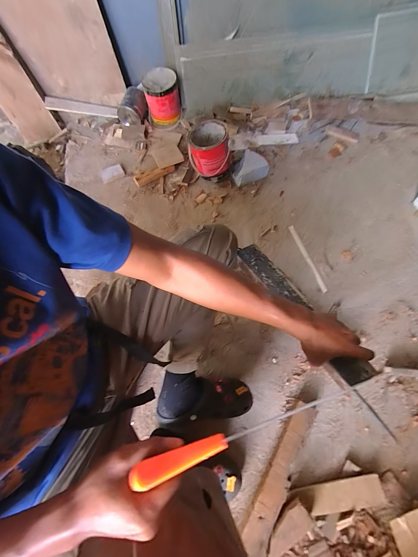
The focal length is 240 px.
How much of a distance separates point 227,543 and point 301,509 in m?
0.322

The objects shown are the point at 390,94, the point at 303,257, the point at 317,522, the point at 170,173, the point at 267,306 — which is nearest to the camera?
the point at 267,306

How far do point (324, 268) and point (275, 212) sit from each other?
29.0cm

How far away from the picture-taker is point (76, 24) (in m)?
0.930

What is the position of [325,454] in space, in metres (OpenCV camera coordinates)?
(0.310, 0.466, 0.642)

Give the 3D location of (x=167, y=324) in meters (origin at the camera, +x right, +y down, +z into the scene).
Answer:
(-0.087, 0.097, 0.508)

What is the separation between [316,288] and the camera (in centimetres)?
83.0

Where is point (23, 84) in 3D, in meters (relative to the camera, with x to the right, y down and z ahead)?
(-0.773, -0.810, 1.009)

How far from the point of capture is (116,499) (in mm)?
235

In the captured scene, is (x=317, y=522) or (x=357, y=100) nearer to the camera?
(x=317, y=522)

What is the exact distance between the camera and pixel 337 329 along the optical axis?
1.355 ft

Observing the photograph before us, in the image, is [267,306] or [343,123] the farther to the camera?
[343,123]

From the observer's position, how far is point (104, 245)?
0.880 feet

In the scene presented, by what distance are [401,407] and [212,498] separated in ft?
1.929

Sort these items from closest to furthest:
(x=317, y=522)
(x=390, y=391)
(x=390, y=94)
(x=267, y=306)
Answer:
1. (x=267, y=306)
2. (x=317, y=522)
3. (x=390, y=391)
4. (x=390, y=94)

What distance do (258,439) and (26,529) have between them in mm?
568

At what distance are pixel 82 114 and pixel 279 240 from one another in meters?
1.090

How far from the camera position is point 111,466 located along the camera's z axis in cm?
25.1

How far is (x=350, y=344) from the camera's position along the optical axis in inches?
16.16

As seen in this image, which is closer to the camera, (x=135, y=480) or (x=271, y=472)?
(x=135, y=480)

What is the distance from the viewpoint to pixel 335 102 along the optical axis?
3.621 ft

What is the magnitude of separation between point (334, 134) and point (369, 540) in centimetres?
137.6

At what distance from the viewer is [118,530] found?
9.11 inches
